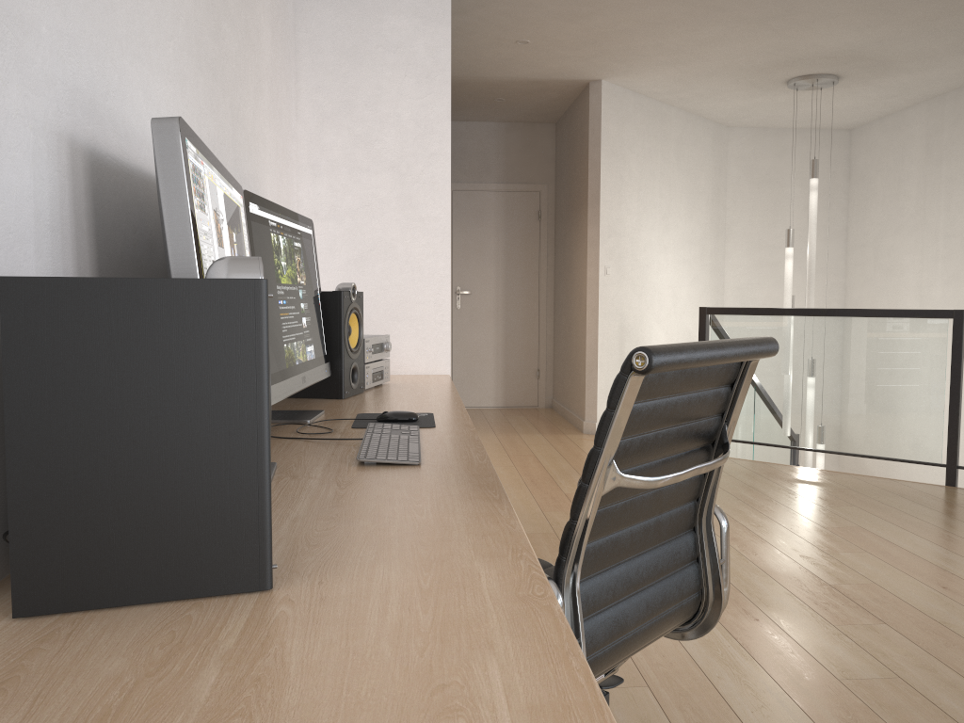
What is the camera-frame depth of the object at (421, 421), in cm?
209.8
